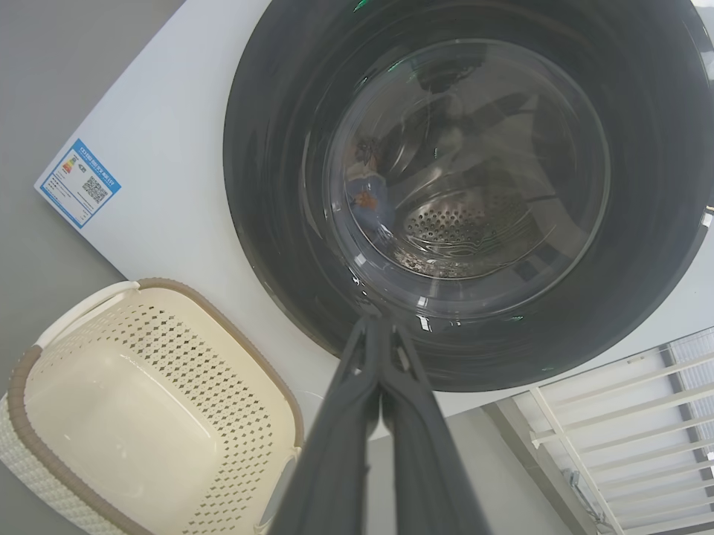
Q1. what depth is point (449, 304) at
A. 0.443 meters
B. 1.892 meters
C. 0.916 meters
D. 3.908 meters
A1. A

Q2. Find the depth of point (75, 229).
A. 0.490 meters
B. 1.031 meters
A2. A

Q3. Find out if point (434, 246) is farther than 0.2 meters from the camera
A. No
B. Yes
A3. B

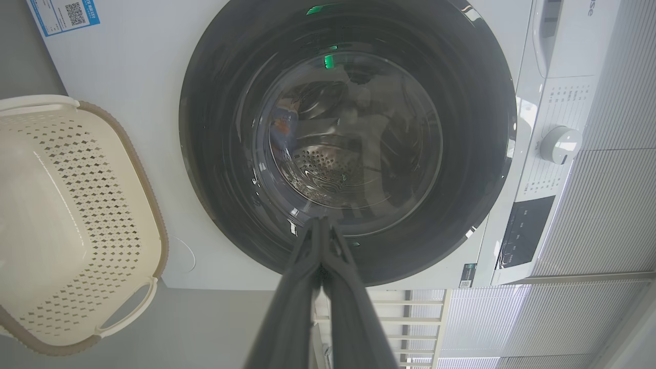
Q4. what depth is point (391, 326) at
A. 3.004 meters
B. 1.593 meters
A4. B

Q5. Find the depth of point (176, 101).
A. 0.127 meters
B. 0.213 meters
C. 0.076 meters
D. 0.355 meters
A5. D

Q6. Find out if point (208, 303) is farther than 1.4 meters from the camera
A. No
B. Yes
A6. A

